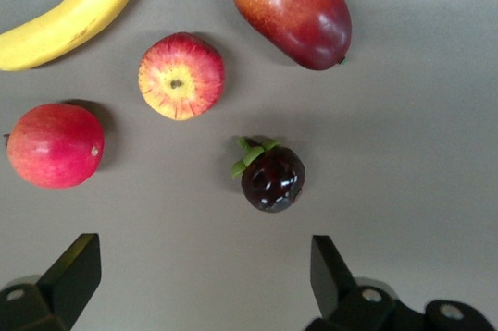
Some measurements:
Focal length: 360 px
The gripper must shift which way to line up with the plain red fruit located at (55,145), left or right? left
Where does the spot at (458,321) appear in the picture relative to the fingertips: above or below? below
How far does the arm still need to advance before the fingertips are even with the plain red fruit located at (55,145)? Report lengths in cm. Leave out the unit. 13.1
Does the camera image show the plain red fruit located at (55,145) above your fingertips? yes
